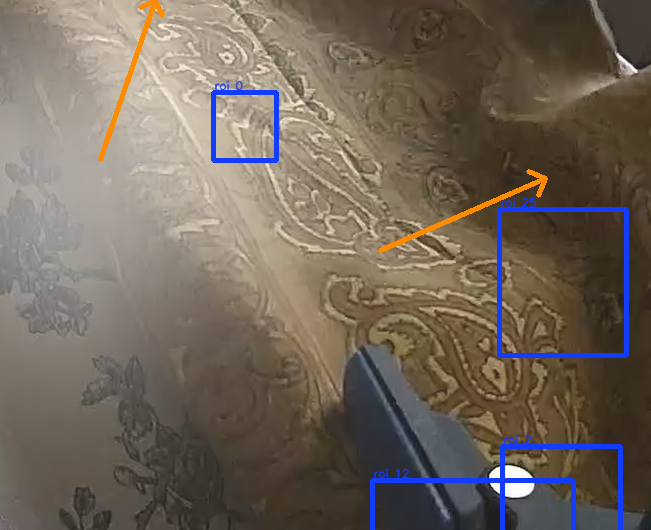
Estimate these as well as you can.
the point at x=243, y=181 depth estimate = 16.1 centimetres
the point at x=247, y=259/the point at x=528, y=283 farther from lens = the point at x=528, y=283
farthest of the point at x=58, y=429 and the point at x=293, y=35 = the point at x=293, y=35
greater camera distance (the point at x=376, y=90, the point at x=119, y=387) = the point at x=376, y=90
